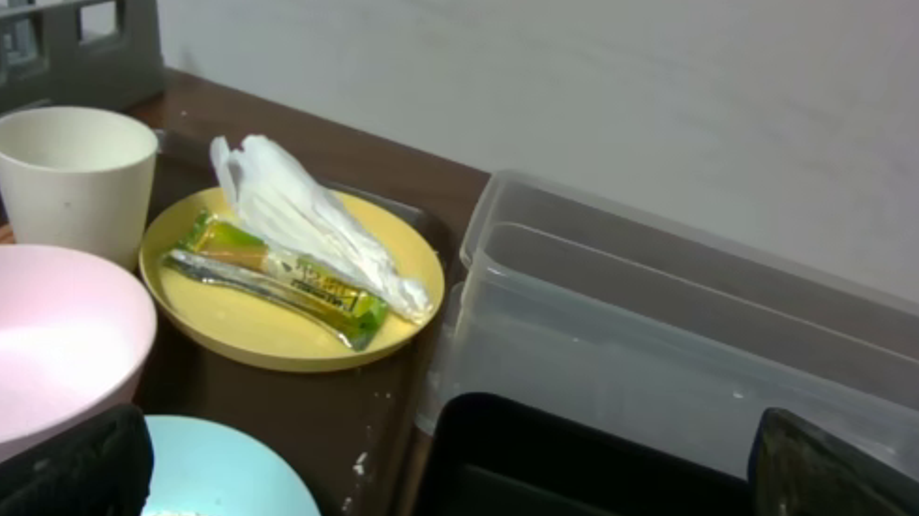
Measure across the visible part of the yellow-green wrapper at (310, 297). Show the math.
Real span ≈ 13.4 cm
Edge pixels: (186, 238), (378, 329)
Span in pixels = √((378 - 186)² + (329 - 238)²) = 212 px
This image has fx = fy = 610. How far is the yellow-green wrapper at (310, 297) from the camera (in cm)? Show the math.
Distance = focal length × real span / span in pixels = 610 × 13.4 / 212 = 38.6 cm
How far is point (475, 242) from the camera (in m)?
0.292
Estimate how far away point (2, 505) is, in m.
0.066
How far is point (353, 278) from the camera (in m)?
0.378
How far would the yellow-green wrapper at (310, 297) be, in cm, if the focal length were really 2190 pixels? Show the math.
Distance = focal length × real span / span in pixels = 2190 × 13.4 / 212 = 138.4 cm
